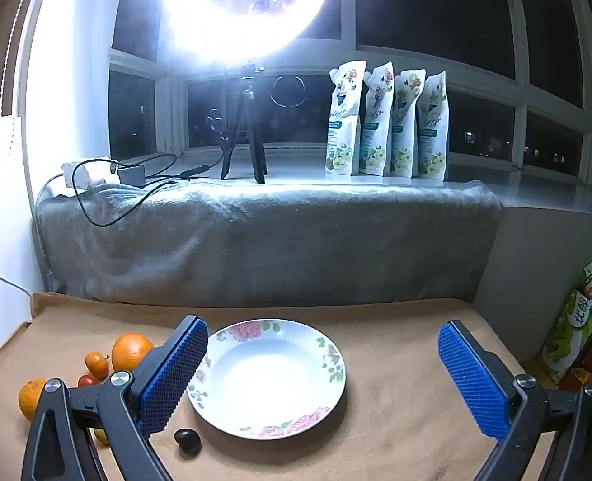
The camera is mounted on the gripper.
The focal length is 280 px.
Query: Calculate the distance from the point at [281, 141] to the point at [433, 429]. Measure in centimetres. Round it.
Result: Best guess: 107 cm.
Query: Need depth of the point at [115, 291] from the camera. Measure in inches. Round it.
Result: It's 15 in away.
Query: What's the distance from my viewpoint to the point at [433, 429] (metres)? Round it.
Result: Roughly 0.22 m from the viewpoint.
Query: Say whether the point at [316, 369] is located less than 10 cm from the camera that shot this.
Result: No.
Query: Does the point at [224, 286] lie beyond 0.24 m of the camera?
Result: Yes.
